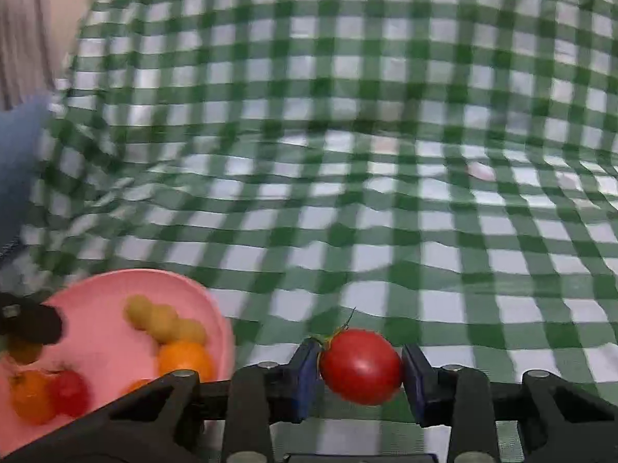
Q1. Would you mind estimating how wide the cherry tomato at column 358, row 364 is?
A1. 29mm

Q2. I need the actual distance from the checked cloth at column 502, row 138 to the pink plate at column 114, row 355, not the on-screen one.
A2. 524mm

